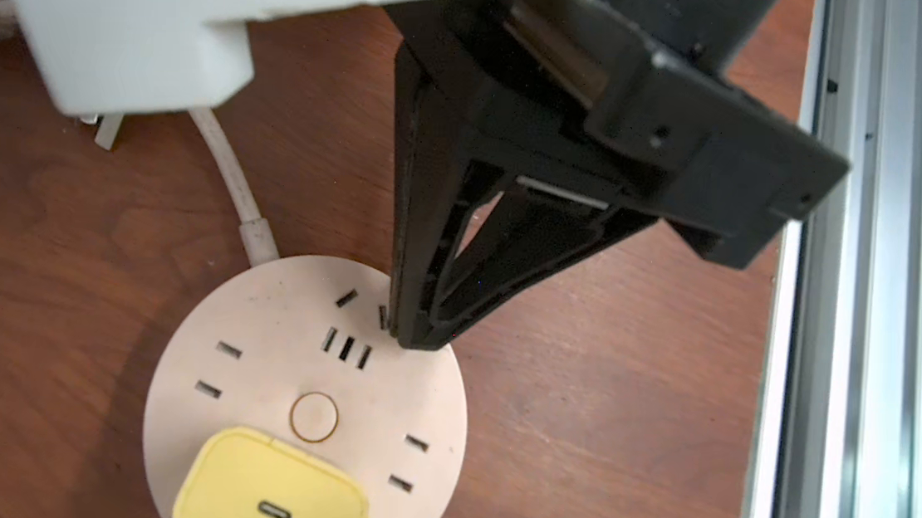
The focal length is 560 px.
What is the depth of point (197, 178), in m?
0.213
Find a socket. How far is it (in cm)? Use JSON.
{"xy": [282, 338], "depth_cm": 18.2}
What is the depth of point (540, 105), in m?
0.110
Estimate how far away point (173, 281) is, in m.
0.203
